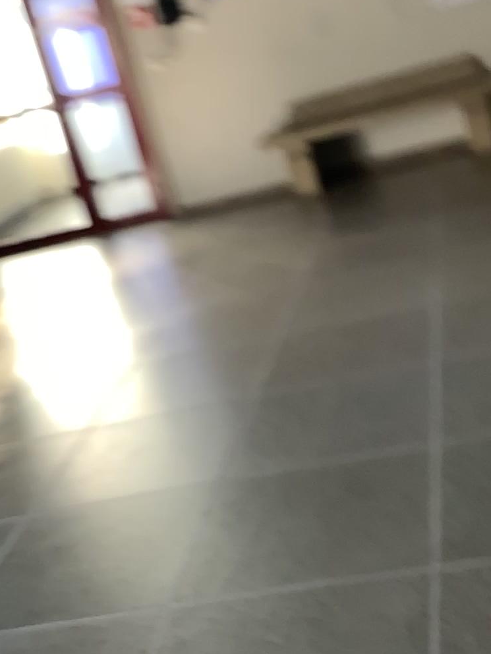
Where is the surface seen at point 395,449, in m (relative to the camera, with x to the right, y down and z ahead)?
(0.45, 0.37, 3.27)

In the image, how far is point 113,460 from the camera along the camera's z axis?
3831 millimetres

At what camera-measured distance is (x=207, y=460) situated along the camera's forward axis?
11.8 feet

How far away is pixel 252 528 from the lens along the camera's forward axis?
3.05 meters

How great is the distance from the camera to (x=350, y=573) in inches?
106

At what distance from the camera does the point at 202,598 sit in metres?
2.77

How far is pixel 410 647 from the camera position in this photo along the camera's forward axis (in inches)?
92.3

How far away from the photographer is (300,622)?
254 centimetres

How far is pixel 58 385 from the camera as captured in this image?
4.76 m

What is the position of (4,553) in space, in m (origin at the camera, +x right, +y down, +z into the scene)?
(-0.76, 0.71, 3.37)

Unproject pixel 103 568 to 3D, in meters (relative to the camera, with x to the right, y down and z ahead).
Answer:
(-0.41, 0.69, 3.09)

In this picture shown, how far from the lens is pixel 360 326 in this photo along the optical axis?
439cm
